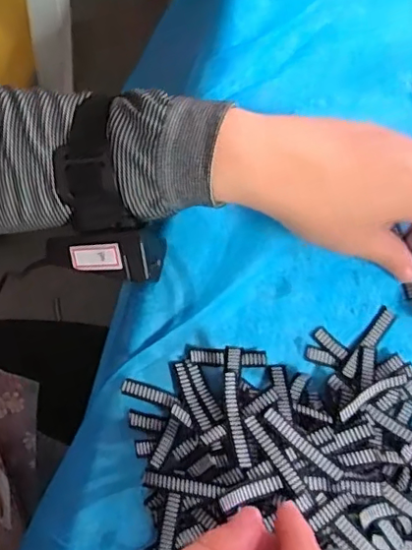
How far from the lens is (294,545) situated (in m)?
0.24

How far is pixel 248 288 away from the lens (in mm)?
359

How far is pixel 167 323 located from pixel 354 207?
122mm

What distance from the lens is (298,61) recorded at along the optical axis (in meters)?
0.40

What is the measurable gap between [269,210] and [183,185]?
0.174 feet

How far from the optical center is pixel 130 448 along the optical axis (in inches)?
12.70

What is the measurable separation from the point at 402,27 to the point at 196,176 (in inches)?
8.68

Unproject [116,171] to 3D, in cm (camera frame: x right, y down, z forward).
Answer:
(-5.0, -5.6, 30.1)

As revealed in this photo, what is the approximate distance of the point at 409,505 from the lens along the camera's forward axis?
1.097ft

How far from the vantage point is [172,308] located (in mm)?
346

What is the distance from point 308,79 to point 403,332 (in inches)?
6.95

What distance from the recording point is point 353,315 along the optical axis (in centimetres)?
37.3

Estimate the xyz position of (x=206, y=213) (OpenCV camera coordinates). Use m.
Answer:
(-0.002, -0.040, 0.366)

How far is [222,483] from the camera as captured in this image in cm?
31.7

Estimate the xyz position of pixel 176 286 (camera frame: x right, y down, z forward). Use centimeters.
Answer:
(-2.1, 0.7, 35.0)

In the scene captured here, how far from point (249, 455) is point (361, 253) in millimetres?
130

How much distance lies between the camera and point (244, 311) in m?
0.36

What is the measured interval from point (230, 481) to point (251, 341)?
8.1cm
